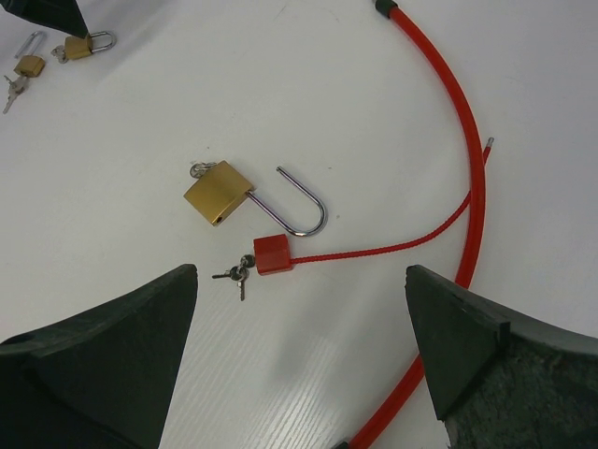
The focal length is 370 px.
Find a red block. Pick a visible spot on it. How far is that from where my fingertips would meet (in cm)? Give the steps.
Where the fingertips would meet: pixel (300, 274), depth ≈ 14.9 cm
Red block: pixel (273, 250), depth ≈ 33.6 cm
Ahead = object depth − fingertip depth = 33.6 − 14.9 = 18.7 cm
Right of the fingertips ≈ -2.6 cm
Down from the fingertips ≈ 0.1 cm
Straight-line distance = √(ahead² + right² + down²) = √(18.7² + (-2.6)² + 0.1²) = 18.9 cm
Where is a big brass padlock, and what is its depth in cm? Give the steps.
Position in the image: (219, 192)
Opposite edges: (200, 212), (237, 172)
Size in pixels = √((237 − 200)² + (212 − 172)²) = 54 px
Real size ≈ 5.5 cm
Distance = focal length × real size ÷ size in pixels = 370 × 5.5 ÷ 54 = 37.7 cm
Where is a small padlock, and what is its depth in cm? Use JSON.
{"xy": [30, 67], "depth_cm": 47.7}
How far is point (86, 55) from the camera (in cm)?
48.2
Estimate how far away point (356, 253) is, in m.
0.34
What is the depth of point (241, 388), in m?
0.31
